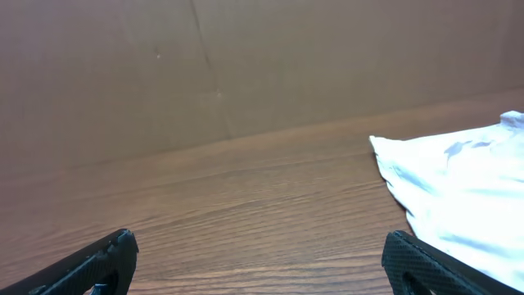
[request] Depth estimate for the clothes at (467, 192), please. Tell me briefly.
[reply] Depth: 32.0 cm.
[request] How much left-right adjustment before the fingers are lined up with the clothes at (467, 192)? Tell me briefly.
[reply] Just about 25.1 cm right.
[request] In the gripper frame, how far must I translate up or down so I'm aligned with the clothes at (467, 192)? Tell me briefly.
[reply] It's 11.3 cm down in the gripper's frame.
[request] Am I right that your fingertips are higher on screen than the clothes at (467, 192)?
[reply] No.
